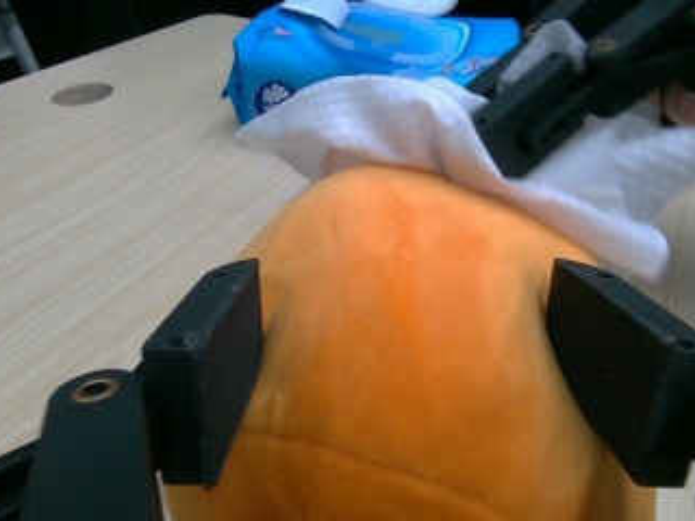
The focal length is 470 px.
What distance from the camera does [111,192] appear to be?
0.300 meters

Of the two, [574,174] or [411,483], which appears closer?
[411,483]

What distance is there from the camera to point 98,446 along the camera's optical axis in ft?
0.175

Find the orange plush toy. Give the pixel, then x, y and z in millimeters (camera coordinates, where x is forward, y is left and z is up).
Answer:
(402, 326), at (84, -10, -12)

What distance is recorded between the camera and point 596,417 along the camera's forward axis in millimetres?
78

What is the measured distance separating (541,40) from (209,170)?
0.242 meters

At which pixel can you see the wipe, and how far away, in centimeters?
(424, 120), 12.0 centimeters

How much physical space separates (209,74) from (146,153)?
14.8cm

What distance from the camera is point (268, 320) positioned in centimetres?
9.5

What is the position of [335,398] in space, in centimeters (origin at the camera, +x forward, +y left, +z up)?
(8.0, 0.2, -2.3)

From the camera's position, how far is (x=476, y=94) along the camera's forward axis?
127mm

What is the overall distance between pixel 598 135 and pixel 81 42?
85.32 inches

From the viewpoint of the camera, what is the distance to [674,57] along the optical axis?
113 millimetres

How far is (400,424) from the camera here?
7.7 cm

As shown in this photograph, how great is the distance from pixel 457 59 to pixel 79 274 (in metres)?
0.268

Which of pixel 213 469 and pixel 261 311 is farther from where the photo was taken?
pixel 261 311

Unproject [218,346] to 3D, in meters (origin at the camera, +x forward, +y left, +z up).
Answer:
(0.070, 0.019, -0.013)

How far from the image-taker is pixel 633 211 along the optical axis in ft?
0.406

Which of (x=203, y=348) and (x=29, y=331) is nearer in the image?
(x=203, y=348)
